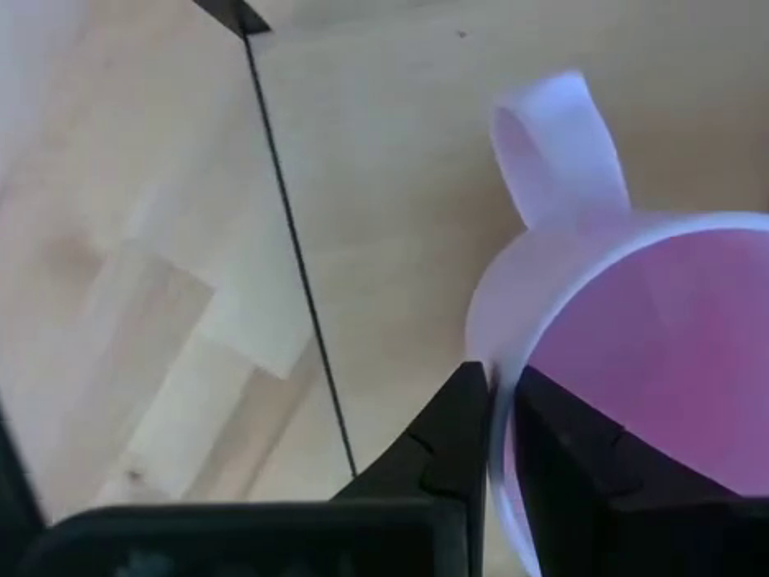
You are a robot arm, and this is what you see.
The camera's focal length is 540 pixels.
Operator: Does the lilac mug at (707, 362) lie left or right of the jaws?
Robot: Right, as far as I can tell.
